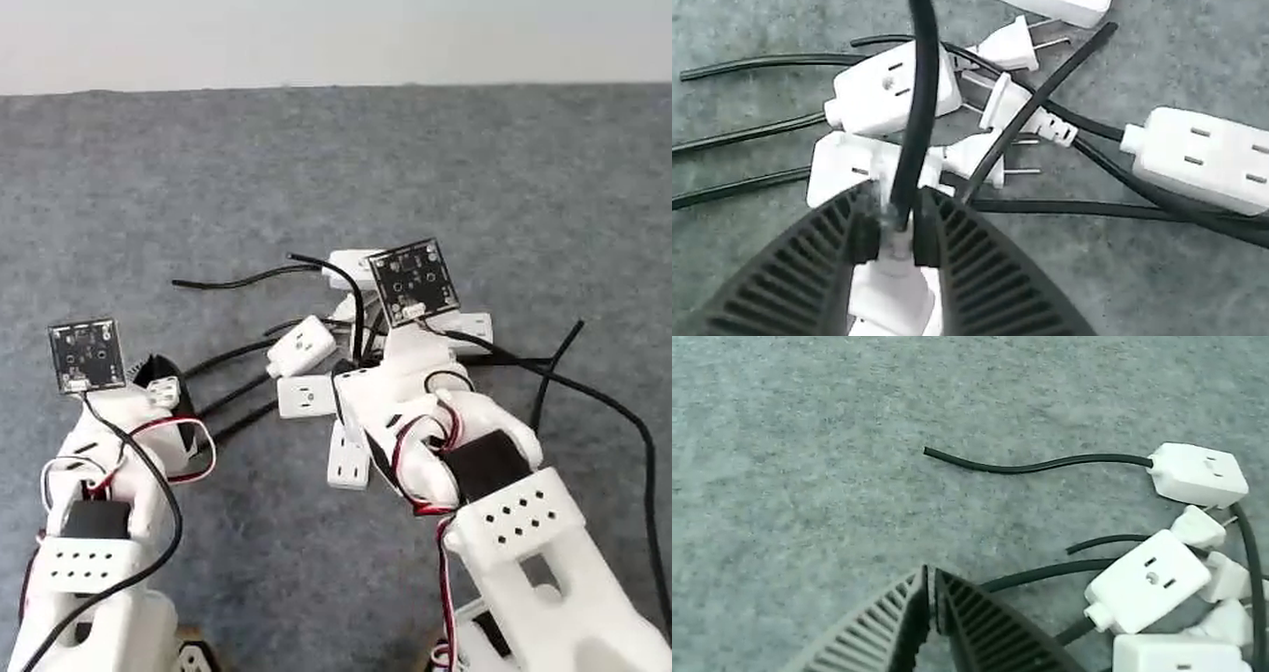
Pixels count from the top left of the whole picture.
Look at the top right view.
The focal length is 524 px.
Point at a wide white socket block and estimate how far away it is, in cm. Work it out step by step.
Pixel: (1208, 159)
Edges: (1192, 197), (1215, 117)
Size in pixels = sqrt((1215 - 1192)^2 + (197 - 117)^2) = 83 px
True size ≈ 3.2 cm
Depth = focal length * true size / size in pixels = 524 * 3.2 / 83 = 20.2 cm
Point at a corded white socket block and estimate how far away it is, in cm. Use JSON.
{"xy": [898, 89], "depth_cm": 21.2}
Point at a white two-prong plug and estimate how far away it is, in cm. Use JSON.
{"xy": [893, 292], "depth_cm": 13.0}
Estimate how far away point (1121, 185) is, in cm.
21.6
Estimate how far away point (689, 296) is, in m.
0.221
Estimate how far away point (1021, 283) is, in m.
0.095
